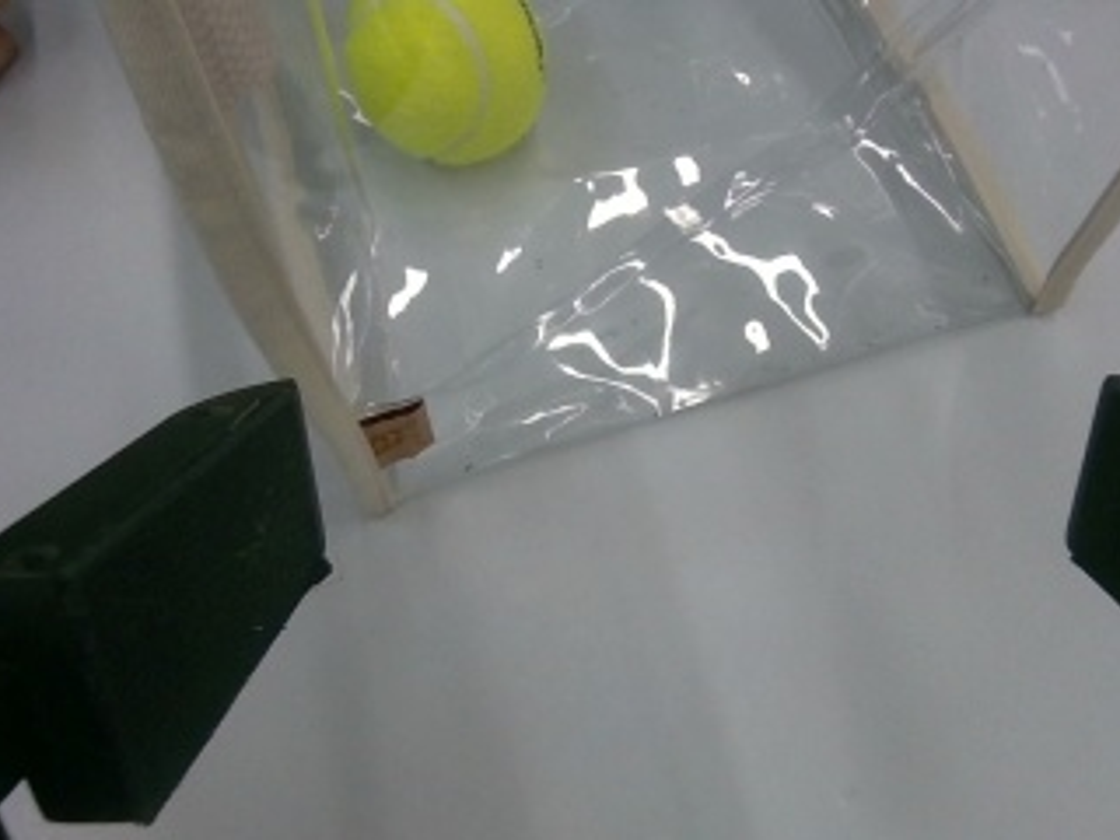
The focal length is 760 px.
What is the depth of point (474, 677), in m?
0.226
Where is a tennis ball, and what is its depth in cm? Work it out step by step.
Location: (442, 57)
Edge pixels: (351, 82), (544, 82)
Span in the image = 544 - 351 = 193 px
Actual span ≈ 6.2 cm
Depth = focal length * actual span / span in the image = 760 * 6.2 / 193 = 24.4 cm
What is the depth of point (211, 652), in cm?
6.9
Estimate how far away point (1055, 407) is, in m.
0.259
